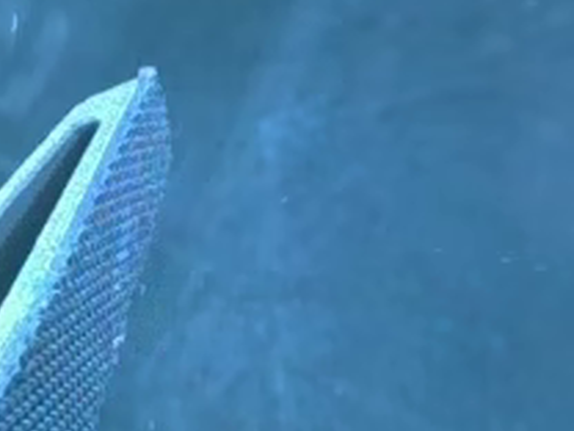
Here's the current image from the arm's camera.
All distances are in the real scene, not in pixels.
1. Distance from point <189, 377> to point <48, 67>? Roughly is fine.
It comes to 6 inches.
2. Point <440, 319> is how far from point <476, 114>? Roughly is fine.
approx 3 inches
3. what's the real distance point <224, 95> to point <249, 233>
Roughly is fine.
My estimate is 2 inches.
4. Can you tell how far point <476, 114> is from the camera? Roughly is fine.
The camera is 15 inches from point <476, 114>.
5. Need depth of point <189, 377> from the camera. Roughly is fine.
Roughly 15 inches from the viewpoint.
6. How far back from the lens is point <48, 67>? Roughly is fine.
Approximately 15 inches.
